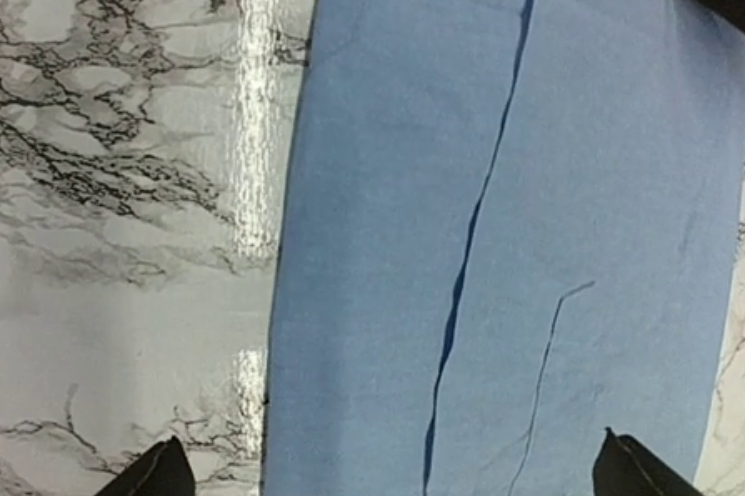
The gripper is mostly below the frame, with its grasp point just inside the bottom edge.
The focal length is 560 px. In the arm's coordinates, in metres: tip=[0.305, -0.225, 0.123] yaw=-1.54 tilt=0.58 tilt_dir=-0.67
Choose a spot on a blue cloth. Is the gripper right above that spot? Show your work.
Blue cloth: pixel (502, 288)
Spot straight below the gripper: (274, 333)
Gap right in the image ≈ 0.097 m
Gap up in the image ≈ 0.008 m
Image right, in the arm's axes = (cos(yaw), sin(yaw)) = (cos(-1.54), sin(-1.54)) = (0.031, -1.000)
Image up, in the arm's axes = (-sin(yaw), cos(yaw)) = (1.000, 0.031)
Move = gap right × image right + gap up × image up = 0.097 × (0.031, -1.000) + 0.008 × (1.000, 0.031) = (0.011, -0.097) m
New position = tip + move = (0.305, -0.225) + (0.011, -0.097) = (0.316, -0.322) m
Length of the move = √(0.011² + (-0.097)²) = 0.098 m
Lined up (within 0.02 m)? 0.098 ≥ 0.02, so no
